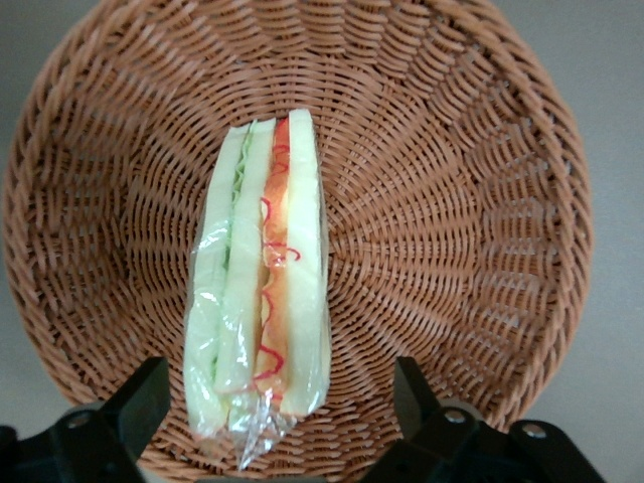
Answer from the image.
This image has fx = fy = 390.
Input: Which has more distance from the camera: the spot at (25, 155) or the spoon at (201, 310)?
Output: Not in the image
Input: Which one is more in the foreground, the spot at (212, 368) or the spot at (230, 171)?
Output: The spot at (212, 368)
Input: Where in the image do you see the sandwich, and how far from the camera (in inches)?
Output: (264, 287), 6 inches
